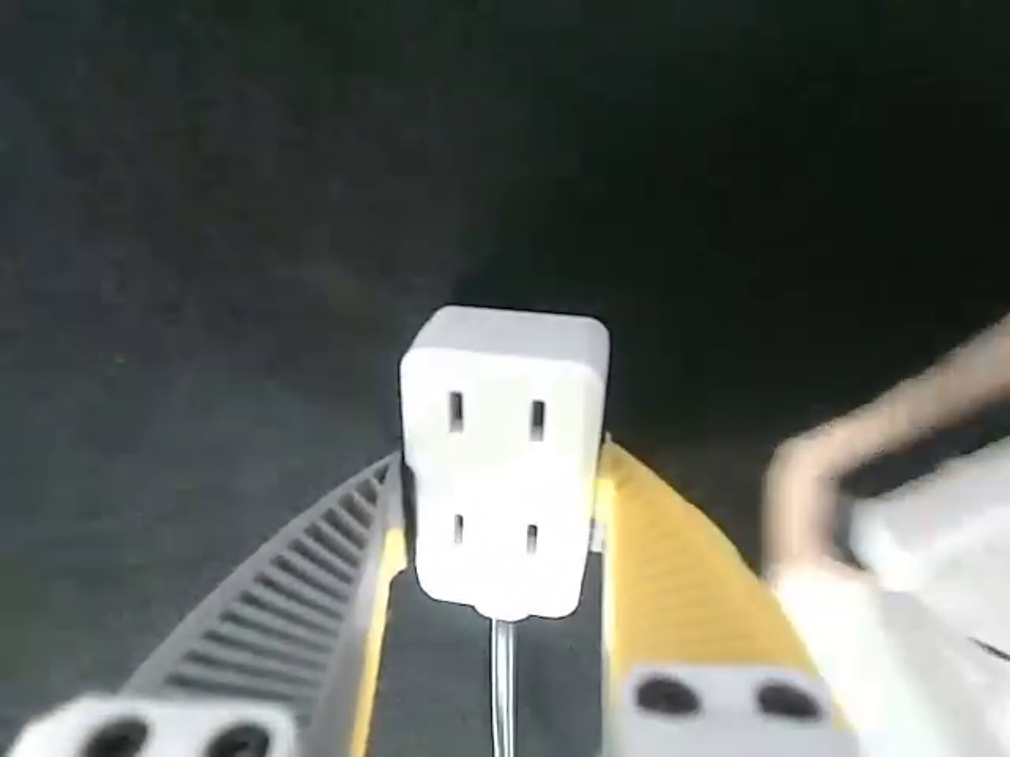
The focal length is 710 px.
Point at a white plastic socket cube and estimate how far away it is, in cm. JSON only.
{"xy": [502, 387], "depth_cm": 11.5}
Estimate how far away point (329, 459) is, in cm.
15.9
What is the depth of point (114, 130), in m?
0.141
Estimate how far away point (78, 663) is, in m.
0.202
